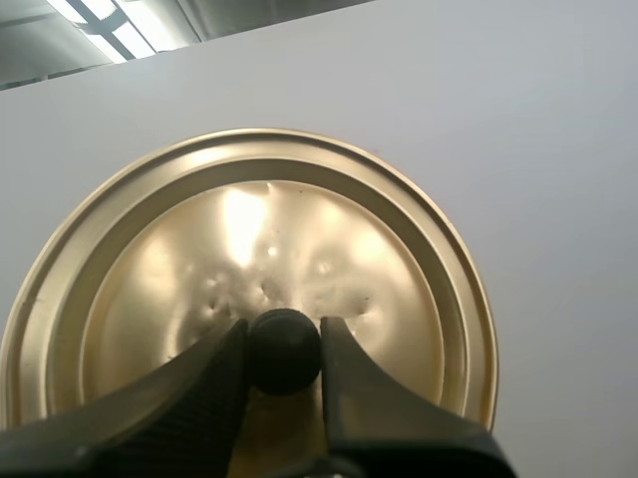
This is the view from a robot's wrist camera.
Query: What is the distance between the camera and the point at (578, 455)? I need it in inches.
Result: Around 10 inches.
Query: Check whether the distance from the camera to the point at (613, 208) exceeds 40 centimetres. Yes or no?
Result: No.
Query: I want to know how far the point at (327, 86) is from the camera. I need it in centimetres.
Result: Around 34 centimetres.
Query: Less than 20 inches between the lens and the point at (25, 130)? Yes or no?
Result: Yes.
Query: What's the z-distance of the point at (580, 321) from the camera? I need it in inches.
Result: Around 11 inches.
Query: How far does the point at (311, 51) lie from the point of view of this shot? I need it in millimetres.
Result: Around 347 millimetres.
